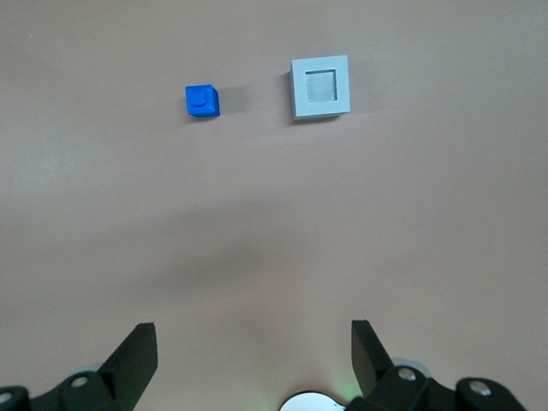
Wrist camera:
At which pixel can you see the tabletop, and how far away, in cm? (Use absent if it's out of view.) (256, 248), 66 cm
